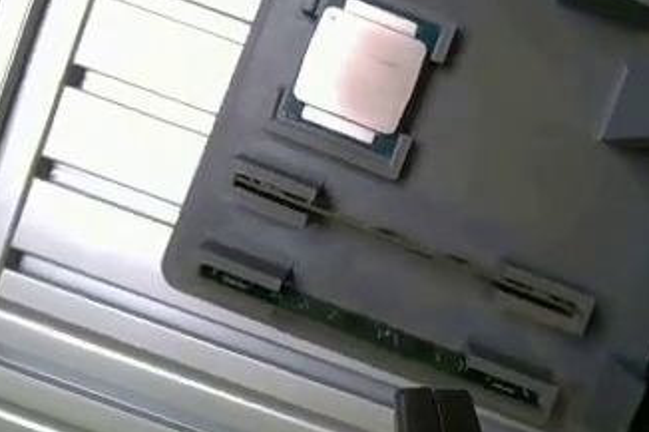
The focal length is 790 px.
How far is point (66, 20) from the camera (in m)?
0.316
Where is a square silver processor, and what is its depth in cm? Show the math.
Position in the image: (361, 66)
Endpoints: (337, 129), (380, 19)
Span in pixels = sqrt((380 - 337)**2 + (129 - 19)**2) = 118 px
Actual span ~ 4.4 cm
Distance from the camera = focal length * actual span / span in pixels = 790 * 4.4 / 118 = 29.5 cm
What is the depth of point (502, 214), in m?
0.308
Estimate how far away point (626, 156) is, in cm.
30.6
